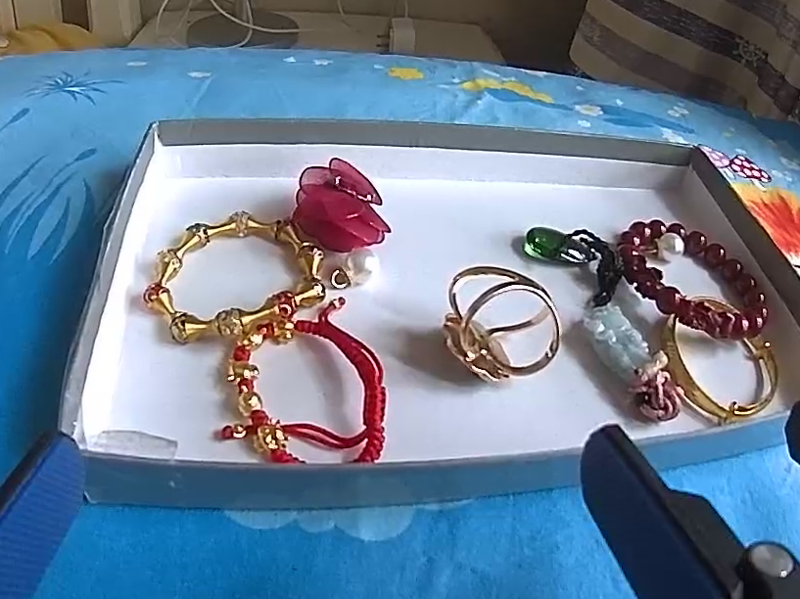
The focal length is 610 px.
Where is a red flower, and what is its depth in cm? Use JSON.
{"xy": [337, 216], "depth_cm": 22.8}
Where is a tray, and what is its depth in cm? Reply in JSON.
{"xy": [147, 406], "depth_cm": 18.8}
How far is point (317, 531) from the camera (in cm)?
16.5
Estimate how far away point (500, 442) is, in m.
0.187
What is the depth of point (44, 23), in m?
0.778
